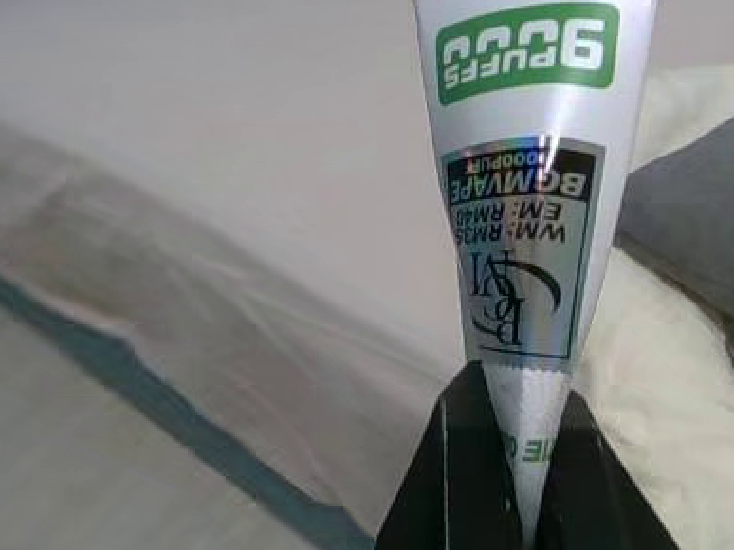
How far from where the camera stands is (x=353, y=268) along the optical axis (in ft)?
1.48

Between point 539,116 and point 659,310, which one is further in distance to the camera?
point 659,310

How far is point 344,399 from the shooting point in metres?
0.47

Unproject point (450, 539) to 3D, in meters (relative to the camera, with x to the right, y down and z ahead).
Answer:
(0.008, 0.024, 0.068)

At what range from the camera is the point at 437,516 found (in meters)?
0.07

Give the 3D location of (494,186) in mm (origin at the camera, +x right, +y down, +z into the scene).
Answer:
(13, -9, 80)

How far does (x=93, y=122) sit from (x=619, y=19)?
55.8 cm

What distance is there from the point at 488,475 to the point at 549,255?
0.02 metres

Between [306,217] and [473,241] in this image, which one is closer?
[473,241]

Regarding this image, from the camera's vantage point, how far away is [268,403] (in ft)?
1.81

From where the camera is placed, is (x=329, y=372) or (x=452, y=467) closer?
(x=452, y=467)

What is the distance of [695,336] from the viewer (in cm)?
33.4

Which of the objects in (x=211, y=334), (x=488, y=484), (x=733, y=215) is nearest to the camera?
(x=488, y=484)

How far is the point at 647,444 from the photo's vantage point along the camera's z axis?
0.32 metres

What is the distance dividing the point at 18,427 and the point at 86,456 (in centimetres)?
9.8

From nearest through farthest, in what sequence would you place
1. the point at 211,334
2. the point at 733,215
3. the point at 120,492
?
the point at 733,215, the point at 211,334, the point at 120,492

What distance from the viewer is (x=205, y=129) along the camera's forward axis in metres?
0.56

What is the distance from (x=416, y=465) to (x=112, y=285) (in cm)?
58.8

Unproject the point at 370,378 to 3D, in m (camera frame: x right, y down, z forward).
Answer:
(0.003, 0.058, 0.435)

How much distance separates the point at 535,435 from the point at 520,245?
0.02 meters

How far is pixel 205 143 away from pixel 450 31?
0.48m

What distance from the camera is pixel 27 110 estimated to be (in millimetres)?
606

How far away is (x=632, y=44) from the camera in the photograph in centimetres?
7.7
